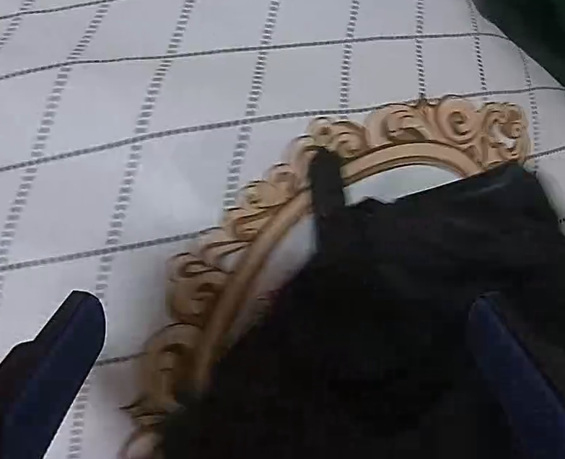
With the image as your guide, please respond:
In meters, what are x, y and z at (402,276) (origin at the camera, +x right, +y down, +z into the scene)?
(0.060, 0.025, 0.219)

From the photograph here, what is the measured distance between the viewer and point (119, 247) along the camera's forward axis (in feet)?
0.718

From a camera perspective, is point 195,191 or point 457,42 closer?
point 195,191

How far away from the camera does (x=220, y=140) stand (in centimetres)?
24.4

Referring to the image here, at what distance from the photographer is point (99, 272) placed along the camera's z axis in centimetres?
21.4

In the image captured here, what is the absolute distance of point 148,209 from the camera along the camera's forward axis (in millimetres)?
226

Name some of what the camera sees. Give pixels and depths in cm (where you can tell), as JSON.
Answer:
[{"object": "white quilted bedspread", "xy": [101, 50], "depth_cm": 23.5}, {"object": "black leather-like garment", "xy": [395, 325]}]

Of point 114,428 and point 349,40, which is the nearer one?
point 114,428

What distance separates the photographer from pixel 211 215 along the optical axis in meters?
0.235

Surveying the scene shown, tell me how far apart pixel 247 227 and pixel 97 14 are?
164 mm

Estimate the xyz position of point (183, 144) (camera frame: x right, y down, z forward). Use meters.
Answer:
(-0.055, -0.046, 0.238)

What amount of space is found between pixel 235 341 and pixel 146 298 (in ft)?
0.166

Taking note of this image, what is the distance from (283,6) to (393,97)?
0.098m

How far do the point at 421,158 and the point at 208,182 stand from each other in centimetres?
13.9

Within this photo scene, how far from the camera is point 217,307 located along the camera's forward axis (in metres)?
0.228

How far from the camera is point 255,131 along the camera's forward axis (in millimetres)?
250

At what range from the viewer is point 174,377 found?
21.7cm
